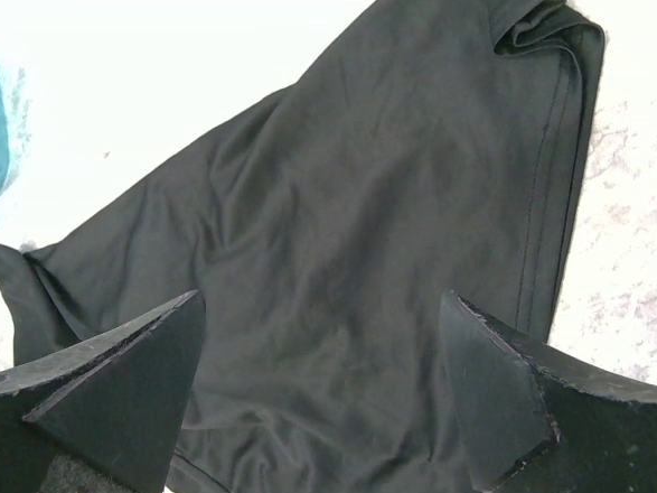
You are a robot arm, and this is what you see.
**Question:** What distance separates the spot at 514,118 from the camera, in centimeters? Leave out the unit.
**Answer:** 25.2

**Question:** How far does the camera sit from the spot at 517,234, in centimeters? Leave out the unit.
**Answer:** 24.7

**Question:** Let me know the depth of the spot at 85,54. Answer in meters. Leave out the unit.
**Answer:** 0.472

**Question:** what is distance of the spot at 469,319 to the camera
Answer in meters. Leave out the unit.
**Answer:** 0.113

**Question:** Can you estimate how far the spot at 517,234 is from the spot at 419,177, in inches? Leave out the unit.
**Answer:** 2.7

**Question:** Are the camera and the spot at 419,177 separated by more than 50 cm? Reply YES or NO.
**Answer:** NO

